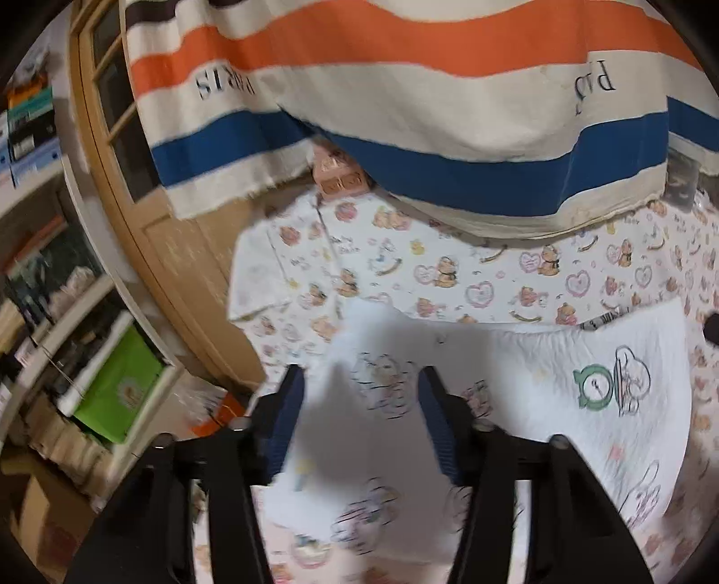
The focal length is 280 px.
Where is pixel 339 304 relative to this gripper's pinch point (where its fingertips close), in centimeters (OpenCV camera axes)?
(-2.4, -2.9, 23.0)

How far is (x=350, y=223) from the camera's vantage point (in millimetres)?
342

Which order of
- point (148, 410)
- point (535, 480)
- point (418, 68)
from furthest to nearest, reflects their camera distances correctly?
point (148, 410), point (418, 68), point (535, 480)

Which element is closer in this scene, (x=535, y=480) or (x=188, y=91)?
(x=535, y=480)

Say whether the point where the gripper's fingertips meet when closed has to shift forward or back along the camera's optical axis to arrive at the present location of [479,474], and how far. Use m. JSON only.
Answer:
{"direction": "back", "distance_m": 0.070}

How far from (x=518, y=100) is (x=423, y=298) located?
0.813ft

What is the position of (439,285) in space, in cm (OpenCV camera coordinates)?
(9.8, -1.8, 32.4)

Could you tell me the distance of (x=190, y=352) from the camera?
1.057 m

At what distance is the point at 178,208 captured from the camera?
296 millimetres

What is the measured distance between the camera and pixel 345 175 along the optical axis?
334 mm

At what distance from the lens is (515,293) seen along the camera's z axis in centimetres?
29.2

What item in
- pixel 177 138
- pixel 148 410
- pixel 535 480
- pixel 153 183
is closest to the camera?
pixel 535 480

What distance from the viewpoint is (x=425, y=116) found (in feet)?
0.534

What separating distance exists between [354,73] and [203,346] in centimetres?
115.5

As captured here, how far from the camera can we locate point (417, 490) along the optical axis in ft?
0.453

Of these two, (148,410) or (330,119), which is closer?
(330,119)

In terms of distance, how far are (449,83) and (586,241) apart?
0.246 metres

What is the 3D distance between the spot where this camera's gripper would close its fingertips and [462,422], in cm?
6.1

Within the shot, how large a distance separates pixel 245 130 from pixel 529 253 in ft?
1.203

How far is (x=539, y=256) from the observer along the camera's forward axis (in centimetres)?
27.2

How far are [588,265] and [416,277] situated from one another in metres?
0.226

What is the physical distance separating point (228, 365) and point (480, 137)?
1171 mm

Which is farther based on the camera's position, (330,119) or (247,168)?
(247,168)

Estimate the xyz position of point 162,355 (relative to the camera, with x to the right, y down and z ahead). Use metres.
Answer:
(-0.766, 0.217, 0.868)

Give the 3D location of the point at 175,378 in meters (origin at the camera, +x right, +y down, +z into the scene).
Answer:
(-0.714, 0.304, 0.878)

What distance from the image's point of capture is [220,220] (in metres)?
0.623

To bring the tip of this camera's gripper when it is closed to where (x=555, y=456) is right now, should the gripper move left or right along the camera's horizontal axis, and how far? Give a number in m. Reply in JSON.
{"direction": "right", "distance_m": 0.060}
